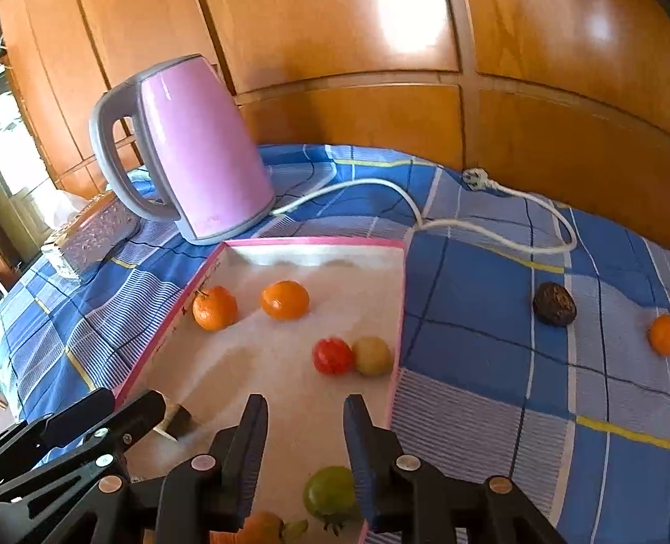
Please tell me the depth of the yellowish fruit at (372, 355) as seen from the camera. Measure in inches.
7.7 in
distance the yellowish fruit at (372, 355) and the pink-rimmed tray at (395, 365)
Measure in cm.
2.2 cm
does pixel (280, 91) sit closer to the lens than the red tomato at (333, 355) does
No
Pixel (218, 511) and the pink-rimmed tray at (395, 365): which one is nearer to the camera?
Pixel (218, 511)
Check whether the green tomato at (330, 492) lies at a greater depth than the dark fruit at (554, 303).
No
